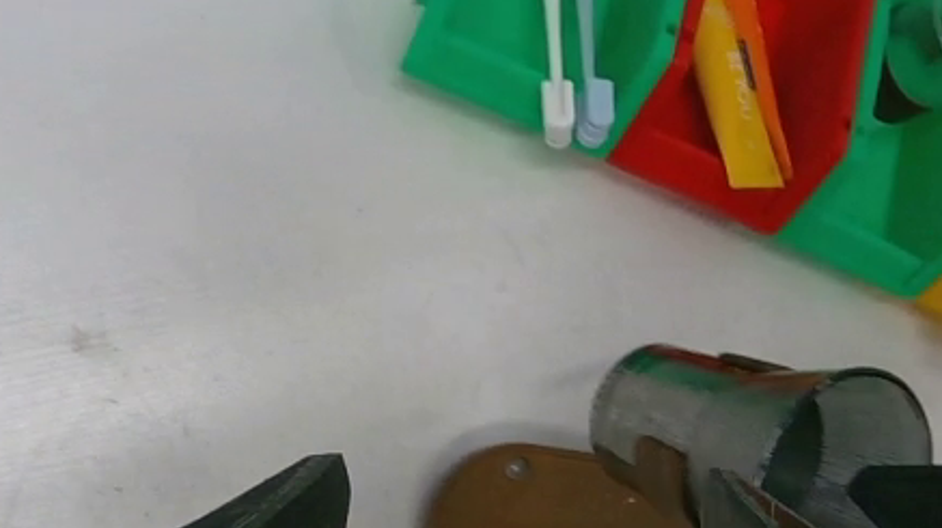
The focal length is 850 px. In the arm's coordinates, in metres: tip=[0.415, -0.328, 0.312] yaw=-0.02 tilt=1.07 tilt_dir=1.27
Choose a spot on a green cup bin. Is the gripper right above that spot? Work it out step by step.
Green cup bin: pixel (479, 50)
Going straight down, the gripper lands at: (271, 475)
Offset right in the image ≈ 0.081 m
Offset up in the image ≈ 0.211 m
Image right, in the arm's axes = (cos(yaw), sin(yaw)) = (cos(-0.02), sin(-0.02)) = (1.000, -0.020)
Image up, in the arm's axes = (-sin(yaw), cos(yaw)) = (0.020, 1.000)
Move = offset right * image right + offset up * image up = 0.081 * (1.000, -0.020) + 0.211 * (0.020, 1.000) = (0.085, 0.209) m
Goal = tip + move = (0.415, -0.328) + (0.085, 0.209) = (0.500, -0.119) m
Distance to move = sqrt(0.085^2 + 0.209^2) = 0.226 m
Lined up (within 0.02 m)? 0.226 >= 0.02, so no
